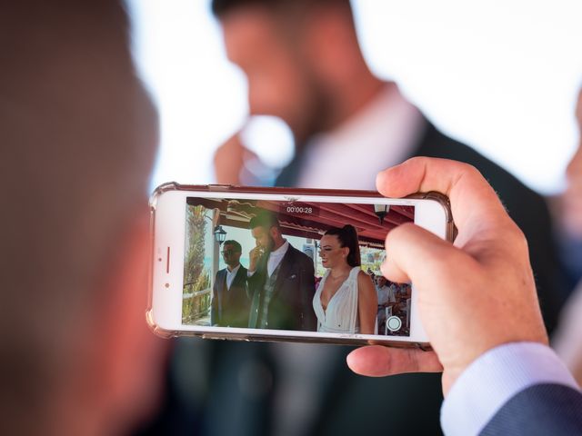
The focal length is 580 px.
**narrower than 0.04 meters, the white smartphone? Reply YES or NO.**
NO

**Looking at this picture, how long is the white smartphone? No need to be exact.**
roughly 0.14 meters

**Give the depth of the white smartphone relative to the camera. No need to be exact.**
roughly 0.28 meters

